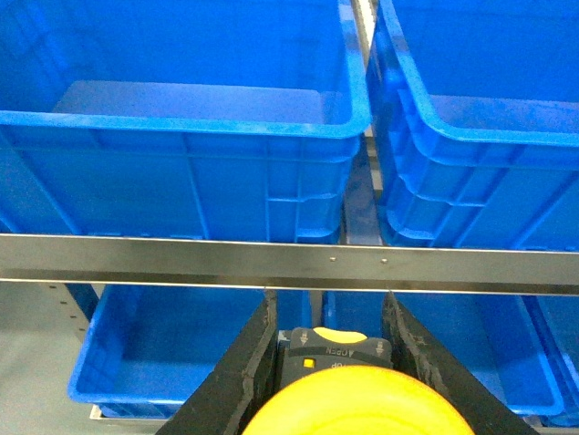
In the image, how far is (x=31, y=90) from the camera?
0.493 metres

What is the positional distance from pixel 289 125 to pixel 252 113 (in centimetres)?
28.9

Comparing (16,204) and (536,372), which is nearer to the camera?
(16,204)

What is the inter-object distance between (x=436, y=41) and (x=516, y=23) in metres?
0.106

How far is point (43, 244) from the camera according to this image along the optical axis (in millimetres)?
379

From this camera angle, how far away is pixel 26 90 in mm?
485

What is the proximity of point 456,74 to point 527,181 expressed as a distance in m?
0.319

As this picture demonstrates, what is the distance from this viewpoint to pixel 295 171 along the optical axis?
0.299m

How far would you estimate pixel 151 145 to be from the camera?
0.912 ft

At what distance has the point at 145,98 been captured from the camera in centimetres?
55.4

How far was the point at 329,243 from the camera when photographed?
0.381 m

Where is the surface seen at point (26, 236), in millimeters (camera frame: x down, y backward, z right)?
(19, -369, -263)

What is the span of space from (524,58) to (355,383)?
638 millimetres

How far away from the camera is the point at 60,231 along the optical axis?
374 millimetres

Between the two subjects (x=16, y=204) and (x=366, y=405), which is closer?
(x=366, y=405)

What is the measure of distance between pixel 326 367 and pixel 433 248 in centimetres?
31.9

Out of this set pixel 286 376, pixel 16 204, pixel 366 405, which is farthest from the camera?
pixel 16 204

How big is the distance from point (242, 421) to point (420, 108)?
0.910 feet

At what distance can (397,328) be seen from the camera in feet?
0.267

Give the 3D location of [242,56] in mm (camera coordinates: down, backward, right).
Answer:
(-236, -540, -69)

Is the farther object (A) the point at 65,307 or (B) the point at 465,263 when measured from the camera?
(A) the point at 65,307

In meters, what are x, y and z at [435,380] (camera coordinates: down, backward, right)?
(0.030, -0.066, 0.027)

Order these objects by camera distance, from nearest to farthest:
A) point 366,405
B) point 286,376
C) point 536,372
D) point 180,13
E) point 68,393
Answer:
point 366,405, point 286,376, point 180,13, point 68,393, point 536,372
